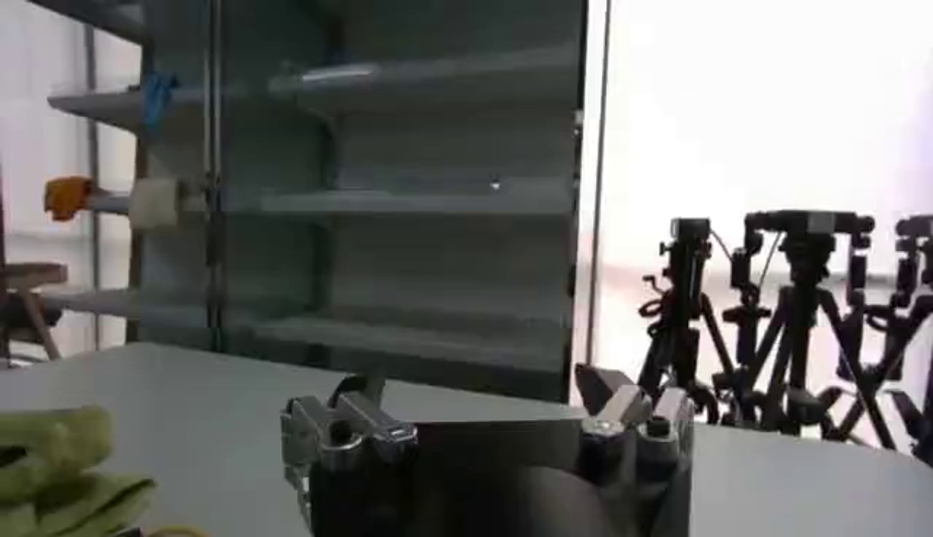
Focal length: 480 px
how far away is the cloth at <66, 188> from the camera in this shot
Tell me briefly.
1.61 m.

Could you tell me the width of the cloth at <66, 188>? Answer in a sentence.
My estimate is 0.14 m.

